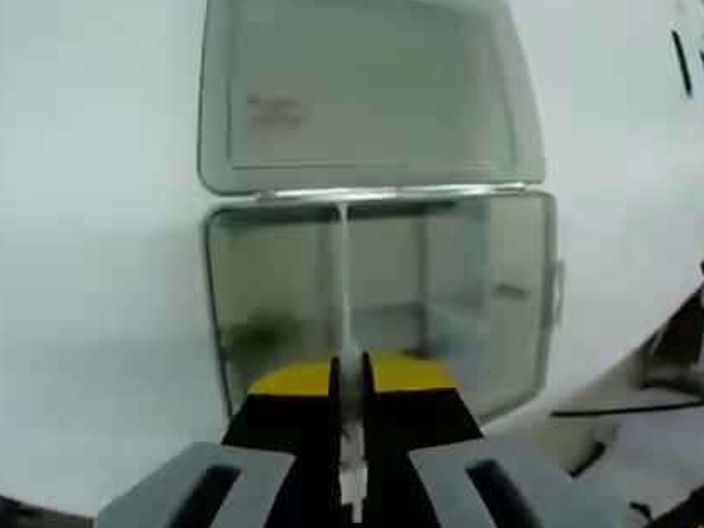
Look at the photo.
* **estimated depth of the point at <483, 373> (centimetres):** 21.9
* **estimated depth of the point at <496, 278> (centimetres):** 21.2
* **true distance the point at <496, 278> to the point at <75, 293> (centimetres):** 23.2
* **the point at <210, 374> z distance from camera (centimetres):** 16.2
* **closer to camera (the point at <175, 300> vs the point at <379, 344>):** point at <175, 300>
